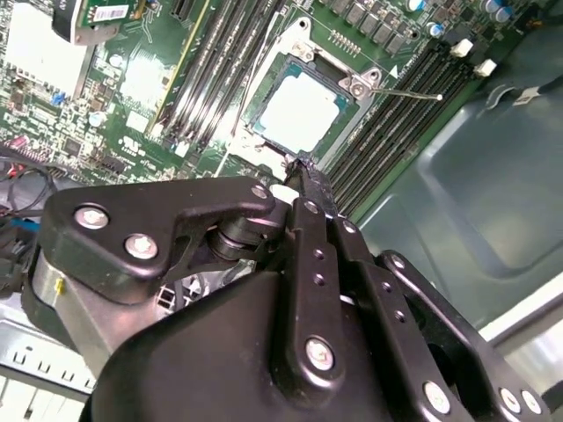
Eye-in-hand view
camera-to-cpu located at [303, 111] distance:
9 inches.
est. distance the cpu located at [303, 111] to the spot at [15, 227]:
9 inches.
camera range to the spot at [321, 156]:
10 inches.
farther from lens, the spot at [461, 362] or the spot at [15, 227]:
The spot at [15, 227].
